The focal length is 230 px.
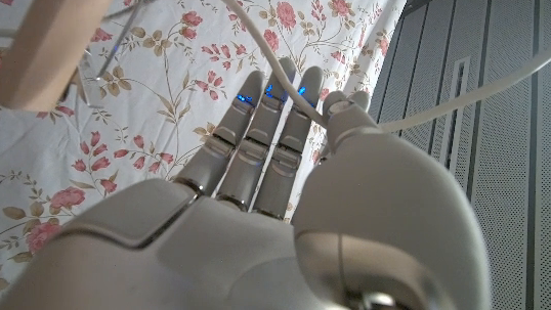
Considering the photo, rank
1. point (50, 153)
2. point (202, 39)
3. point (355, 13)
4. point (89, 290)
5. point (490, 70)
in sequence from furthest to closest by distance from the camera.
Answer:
point (490, 70)
point (355, 13)
point (202, 39)
point (50, 153)
point (89, 290)

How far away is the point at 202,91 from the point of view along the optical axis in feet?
1.642

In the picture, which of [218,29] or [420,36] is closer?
[218,29]

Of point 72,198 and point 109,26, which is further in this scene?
point 109,26

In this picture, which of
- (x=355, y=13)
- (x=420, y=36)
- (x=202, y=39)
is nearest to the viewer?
(x=202, y=39)

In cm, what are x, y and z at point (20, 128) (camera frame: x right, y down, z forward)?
(-39.6, -3.8, 35.8)

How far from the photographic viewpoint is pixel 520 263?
0.822 meters

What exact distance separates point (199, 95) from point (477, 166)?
127.7cm

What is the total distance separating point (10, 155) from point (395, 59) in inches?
84.08

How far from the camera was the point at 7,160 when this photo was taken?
349 mm

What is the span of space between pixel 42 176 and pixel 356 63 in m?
0.824

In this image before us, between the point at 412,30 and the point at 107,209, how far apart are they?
90.79 inches

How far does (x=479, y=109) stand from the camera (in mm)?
1184

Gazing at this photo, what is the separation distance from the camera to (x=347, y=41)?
71.4cm

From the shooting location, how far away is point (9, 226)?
1.134 feet

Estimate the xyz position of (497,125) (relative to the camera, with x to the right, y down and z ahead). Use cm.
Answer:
(106.1, -13.0, 108.9)

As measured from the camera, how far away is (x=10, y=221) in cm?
34.7

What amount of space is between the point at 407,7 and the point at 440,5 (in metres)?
0.309

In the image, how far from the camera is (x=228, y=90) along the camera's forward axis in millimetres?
530

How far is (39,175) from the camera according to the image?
0.366 metres

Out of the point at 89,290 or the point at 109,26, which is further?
the point at 109,26

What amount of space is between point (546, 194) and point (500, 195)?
0.424 ft

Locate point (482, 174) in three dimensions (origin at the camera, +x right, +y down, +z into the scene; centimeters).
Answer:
(95.8, 8.4, 104.5)
